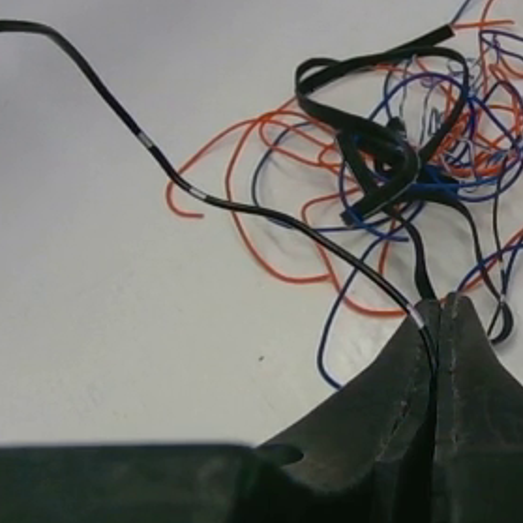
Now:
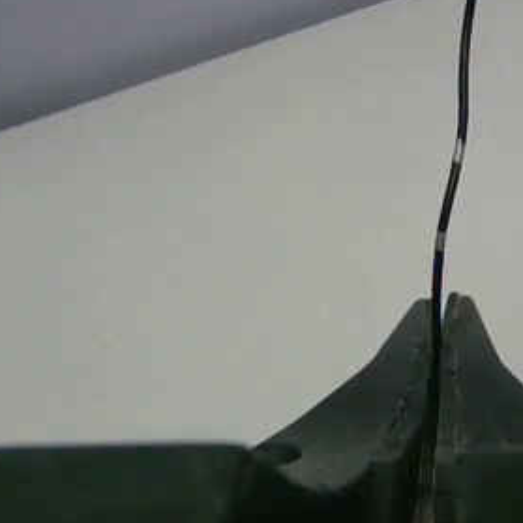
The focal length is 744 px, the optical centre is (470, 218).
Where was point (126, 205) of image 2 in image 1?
out of view
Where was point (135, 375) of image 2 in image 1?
[46, 108]
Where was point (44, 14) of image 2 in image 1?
out of view
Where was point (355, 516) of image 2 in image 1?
on the gripper
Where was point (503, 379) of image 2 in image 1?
on the gripper
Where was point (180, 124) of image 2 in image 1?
out of view
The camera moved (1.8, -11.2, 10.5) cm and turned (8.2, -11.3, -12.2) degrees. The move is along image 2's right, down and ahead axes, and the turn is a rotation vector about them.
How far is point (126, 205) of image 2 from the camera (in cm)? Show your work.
In image 1: out of view, so can't triangulate
Estimated depth ~ 44.2 cm
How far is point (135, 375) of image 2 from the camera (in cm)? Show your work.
In image 1: (46, 108)
Lens distortion: too large to triangulate
Estimated depth ~ 34.4 cm
